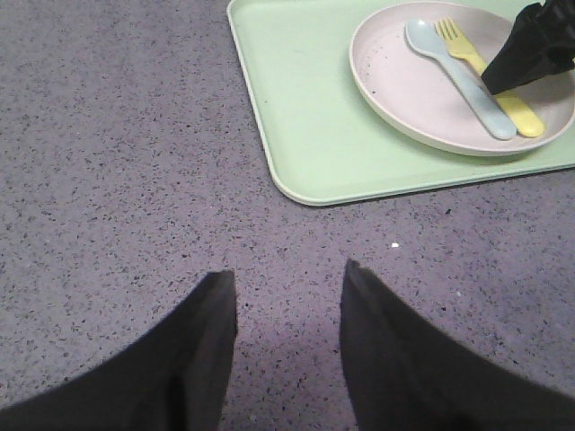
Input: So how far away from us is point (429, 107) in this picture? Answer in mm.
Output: 383 mm
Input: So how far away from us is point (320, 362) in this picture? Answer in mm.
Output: 259 mm
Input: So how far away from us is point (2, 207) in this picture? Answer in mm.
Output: 300 mm
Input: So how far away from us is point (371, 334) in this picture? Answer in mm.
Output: 91 mm
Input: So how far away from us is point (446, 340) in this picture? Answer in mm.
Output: 80 mm
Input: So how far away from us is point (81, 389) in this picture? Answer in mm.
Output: 65 mm
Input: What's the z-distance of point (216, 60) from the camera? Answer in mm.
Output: 407 mm
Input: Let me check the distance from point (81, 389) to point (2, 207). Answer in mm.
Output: 287 mm
